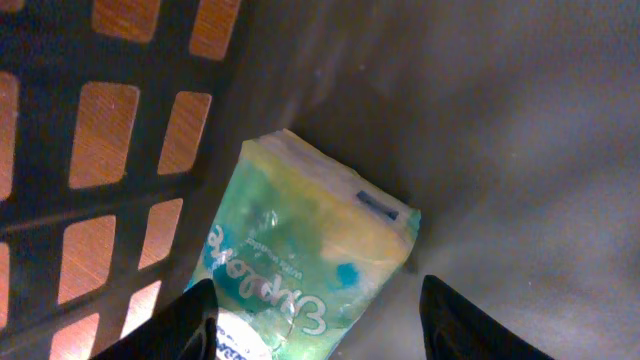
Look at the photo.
[INFO] pixel (155, 321) z-depth: 68 mm
[INFO] greater camera distance (pixel (478, 316), pixel (224, 305)): Pixel (224, 305)
[INFO] pixel (155, 321)–pixel (224, 305) distance: 34 mm
